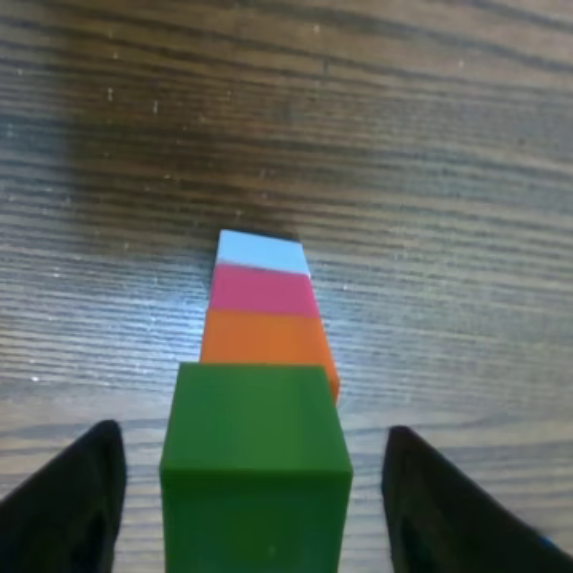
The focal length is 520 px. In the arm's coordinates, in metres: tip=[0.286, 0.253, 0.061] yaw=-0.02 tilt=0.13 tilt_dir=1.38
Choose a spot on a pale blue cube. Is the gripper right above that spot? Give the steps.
Pale blue cube: pixel (265, 252)
Going straight down, the gripper lands at: (252, 452)
Gap right in the image ~ 0.004 m
Gap up in the image ~ 0.021 m
Image right, in the arm's axes = (cos(yaw), sin(yaw)) = (cos(-0.02), sin(-0.02)) = (1.000, -0.020)
Image up, in the arm's axes = (-sin(yaw), cos(yaw)) = (0.020, 1.000)
Move = gap right * image right + gap up * image up = 0.004 * (1.000, -0.020) + 0.021 * (0.020, 1.000) = (0.004, 0.021) m
Goal = tip + move = (0.286, 0.253) + (0.004, 0.021) = (0.290, 0.274) m
Length of the move = sqrt(0.004**2 + 0.021**2) = 0.021 m
Lined up (within 0.02 m)? 0.021 >= 0.02, so no
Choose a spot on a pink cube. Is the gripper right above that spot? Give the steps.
Pink cube: pixel (261, 290)
Going straight down, the gripper lands at: (252, 452)
Gap right in the image ~ 0.003 m
Gap up in the image ~ 0.019 m
Image right, in the arm's axes = (cos(yaw), sin(yaw)) = (cos(-0.02), sin(-0.02)) = (1.000, -0.020)
Image up, in the arm's axes = (-sin(yaw), cos(yaw)) = (0.020, 1.000)
Move = gap right * image right + gap up * image up = 0.003 * (1.000, -0.020) + 0.019 * (0.020, 1.000) = (0.003, 0.019) m
Goal = tip + move = (0.286, 0.253) + (0.003, 0.019) = (0.289, 0.272) m
Length of the move = sqrt(0.003**2 + 0.019**2) = 0.019 m
Lined up (within 0.02 m)? 0.019 < 0.02, so yes
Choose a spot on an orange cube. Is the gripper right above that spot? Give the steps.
Orange cube: pixel (268, 338)
Going straight down, the gripper lands at: (252, 452)
Gap right in the image ~ 0.003 m
Gap up in the image ~ 0.018 m
Image right, in the arm's axes = (cos(yaw), sin(yaw)) = (cos(-0.02), sin(-0.02)) = (1.000, -0.020)
Image up, in the arm's axes = (-sin(yaw), cos(yaw)) = (0.020, 1.000)
Move = gap right * image right + gap up * image up = 0.003 * (1.000, -0.020) + 0.018 * (0.020, 1.000) = (0.003, 0.018) m
Goal = tip + move = (0.286, 0.253) + (0.003, 0.018) = (0.289, 0.271) m
Length of the move = sqrt(0.003**2 + 0.018**2) = 0.018 m
Lined up (within 0.02 m)? 0.018 < 0.02, so yes
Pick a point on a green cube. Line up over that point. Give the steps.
Green cube: pixel (257, 417)
Going straight down, the gripper lands at: (252, 452)
Gap right in the image ~ 0.000 m
Gap up in the image ~ 0.019 m
Image right, in the arm's axes = (cos(yaw), sin(yaw)) = (cos(-0.02), sin(-0.02)) = (1.000, -0.020)
Image up, in the arm's axes = (-sin(yaw), cos(yaw)) = (0.020, 1.000)
Move = gap right * image right + gap up * image up = 0.000 * (1.000, -0.020) + 0.019 * (0.020, 1.000) = (0.000, 0.019) m
Goal = tip + move = (0.286, 0.253) + (0.000, 0.019) = (0.286, 0.272) m
Length of the move = sqrt(0.000**2 + 0.019**2) = 0.019 m
Lined up before moving (within 0.02 m)? 0.019 < 0.02, so yes
